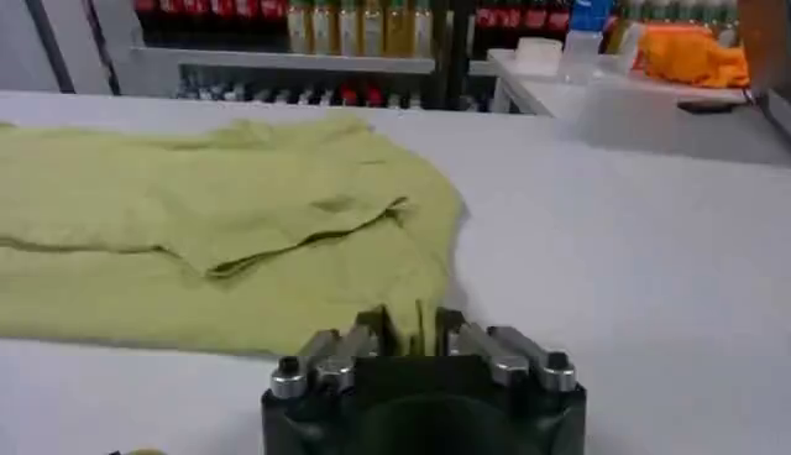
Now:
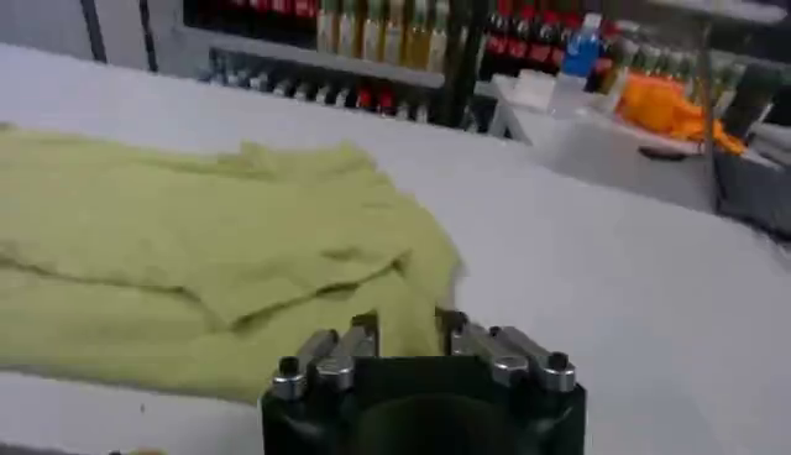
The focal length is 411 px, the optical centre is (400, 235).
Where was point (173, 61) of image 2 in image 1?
[138, 85]
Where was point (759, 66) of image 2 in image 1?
out of view
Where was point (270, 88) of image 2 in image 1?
[247, 98]
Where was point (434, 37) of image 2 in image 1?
[418, 18]
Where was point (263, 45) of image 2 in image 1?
[233, 54]
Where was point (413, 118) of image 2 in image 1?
[406, 107]
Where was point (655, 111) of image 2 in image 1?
[683, 60]
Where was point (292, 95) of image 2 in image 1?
[272, 102]
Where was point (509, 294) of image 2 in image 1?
[589, 328]
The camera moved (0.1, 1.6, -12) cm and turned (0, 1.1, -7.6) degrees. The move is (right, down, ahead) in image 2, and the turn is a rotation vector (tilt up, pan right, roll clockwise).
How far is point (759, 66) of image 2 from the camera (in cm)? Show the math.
In image 1: out of view, so can't triangulate
Depth by eye ≈ 129.3 cm
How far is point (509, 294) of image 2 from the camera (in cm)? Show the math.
In image 1: (589, 328)
Lens distortion: small
Corrected for the turn = (589, 328) rotated by (0, -1.1, 7.6) degrees = (566, 351)
Parallax in x = 566 - 509 = 57 px
Pixels from centre = 566 - 400 = 166 px
Depth = (focal length · move right - pixels from centre · move ahead) / parallax = (411 · 0.1 - 166 · (-12)) / 57 = (41.1 - (-1992)) / 57 = 2033.1 / 57 = 35.7 cm
